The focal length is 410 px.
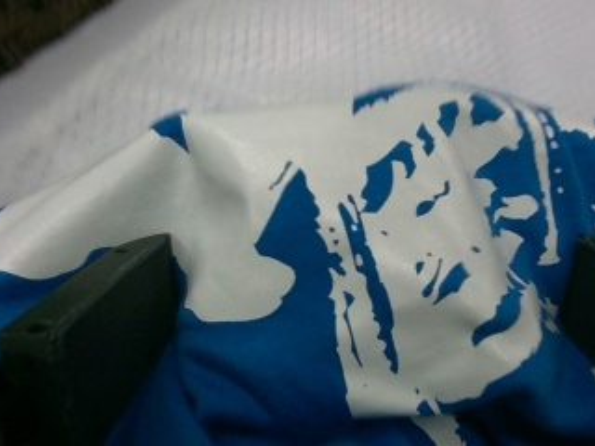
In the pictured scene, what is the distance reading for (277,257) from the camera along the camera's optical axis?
0.274 feet

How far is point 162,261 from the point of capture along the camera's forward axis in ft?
0.285

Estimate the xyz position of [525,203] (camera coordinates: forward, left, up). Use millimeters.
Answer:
(85, -50, 4)

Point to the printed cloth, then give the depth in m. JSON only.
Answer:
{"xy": [378, 231], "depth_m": 0.079}

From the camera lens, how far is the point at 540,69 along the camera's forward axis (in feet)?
0.560

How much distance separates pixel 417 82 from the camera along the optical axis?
16.9 cm

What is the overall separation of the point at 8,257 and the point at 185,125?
0.043 metres

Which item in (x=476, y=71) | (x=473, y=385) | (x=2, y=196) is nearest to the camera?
(x=473, y=385)

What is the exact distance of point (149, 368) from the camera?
8.2cm

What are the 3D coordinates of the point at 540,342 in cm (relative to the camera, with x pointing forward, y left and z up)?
(7.4, -4.7, -2.3)

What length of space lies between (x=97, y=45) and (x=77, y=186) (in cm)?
13.3

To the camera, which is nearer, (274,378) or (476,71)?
(274,378)

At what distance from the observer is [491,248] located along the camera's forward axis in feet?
0.258

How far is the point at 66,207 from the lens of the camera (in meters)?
0.087

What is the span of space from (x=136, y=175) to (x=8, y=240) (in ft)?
0.092

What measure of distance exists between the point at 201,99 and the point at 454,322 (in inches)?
5.34

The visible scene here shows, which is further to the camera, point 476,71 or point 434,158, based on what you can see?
point 476,71

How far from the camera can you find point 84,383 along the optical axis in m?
0.064
